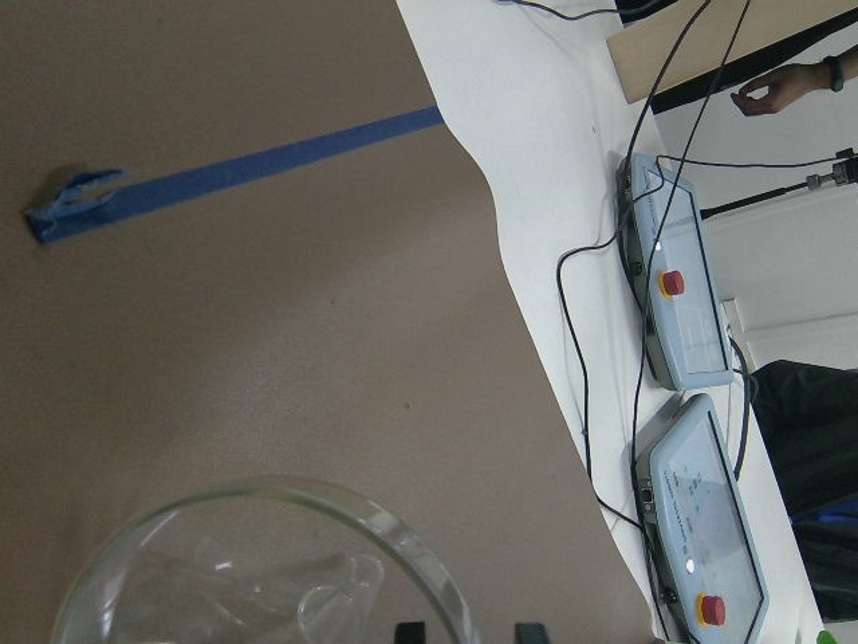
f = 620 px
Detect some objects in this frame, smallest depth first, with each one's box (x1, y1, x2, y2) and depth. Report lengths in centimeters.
1. blue tape strip: [27, 106, 442, 243]; 19.0 cm
2. clear glass bowl: [52, 478, 480, 644]; 21.6 cm
3. wooden board: [607, 0, 858, 103]; 82.8 cm

